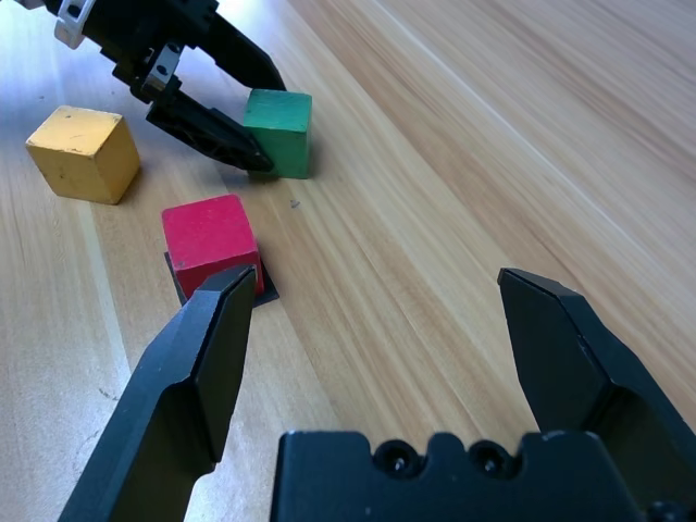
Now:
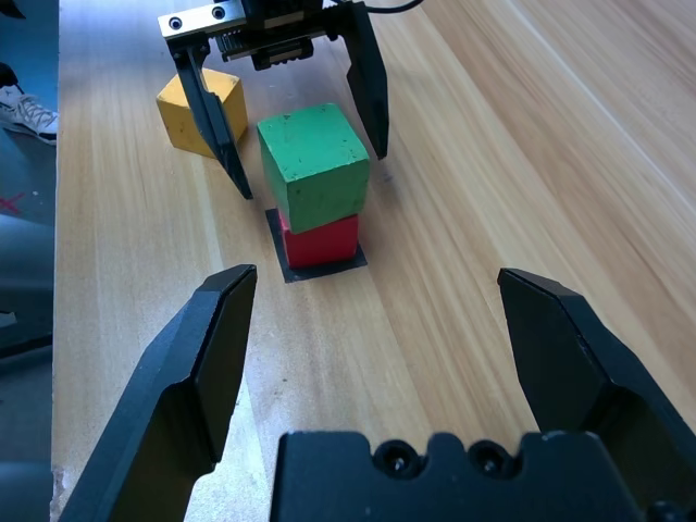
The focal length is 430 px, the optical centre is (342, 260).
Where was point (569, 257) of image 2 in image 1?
[485, 263]
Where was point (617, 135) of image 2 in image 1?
[516, 141]
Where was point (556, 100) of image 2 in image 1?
[456, 113]
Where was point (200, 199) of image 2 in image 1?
[89, 249]
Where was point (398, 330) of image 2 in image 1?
[318, 363]
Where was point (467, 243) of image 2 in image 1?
[382, 261]
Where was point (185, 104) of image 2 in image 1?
[61, 148]
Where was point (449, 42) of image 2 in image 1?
[348, 67]
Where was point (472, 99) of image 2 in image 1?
[375, 119]
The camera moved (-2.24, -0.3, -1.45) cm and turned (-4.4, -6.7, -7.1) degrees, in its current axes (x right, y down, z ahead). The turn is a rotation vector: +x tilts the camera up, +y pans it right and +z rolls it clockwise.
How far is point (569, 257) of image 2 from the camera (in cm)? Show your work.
Same point in image 1: (485, 263)
Lens distortion: small
Corrected for the turn = (485, 263) rotated by (4.4, 6.7, 7.1) degrees = (544, 251)
Disparity in x = 544 - 569 = -25 px
Pixels from centre = 544 - 342 = 202 px
Depth = (focal length · move right - pixels from centre · move ahead) / disparity = (430 · (-2.24) - 202 · (-1.45)) / (-25) = (-963.2 - (-292.9)) / (-25) = -670.3 / (-25) = 26.8 cm
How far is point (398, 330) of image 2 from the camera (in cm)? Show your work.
Same point in image 1: (318, 363)
Lens distortion: small
Corrected for the turn = (318, 363) rotated by (4.4, 6.7, 7.1) degrees = (358, 328)
Disparity in x = 358 - 398 = -40 px
Pixels from centre = 358 - 342 = 16 px
Depth = (focal length · move right - pixels from centre · move ahead) / disparity = (430 · (-2.24) - 16 · (-1.45)) / (-40) = (-963.2 - (-23.2)) / (-40) = -940 / (-40) = 23.5 cm
